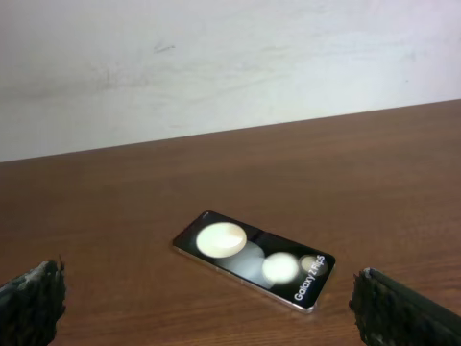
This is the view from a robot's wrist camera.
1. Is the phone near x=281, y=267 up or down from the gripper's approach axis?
Down.
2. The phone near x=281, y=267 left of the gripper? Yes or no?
No
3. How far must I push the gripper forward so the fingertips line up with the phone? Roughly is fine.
Roughly 16 centimetres.
